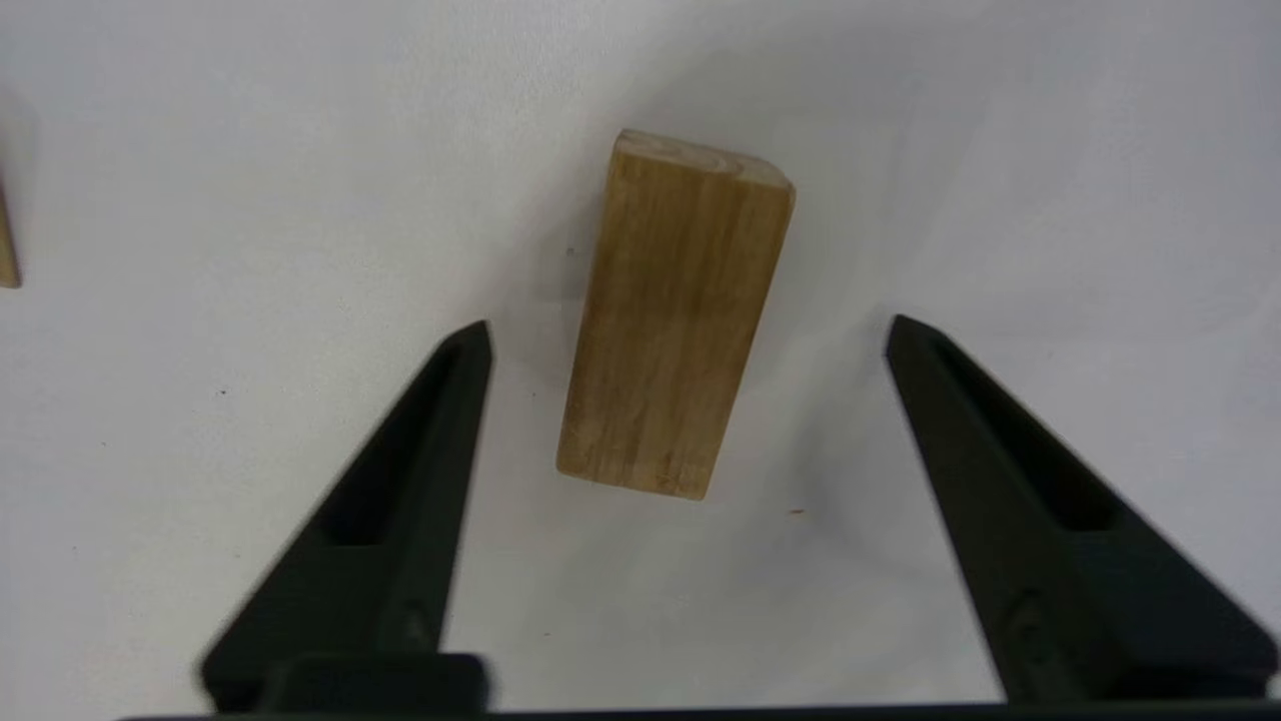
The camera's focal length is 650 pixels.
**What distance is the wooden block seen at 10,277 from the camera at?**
Around 134 millimeters

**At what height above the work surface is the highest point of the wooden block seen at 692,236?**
Around 25 millimeters

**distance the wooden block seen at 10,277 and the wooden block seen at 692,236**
Around 144 millimeters

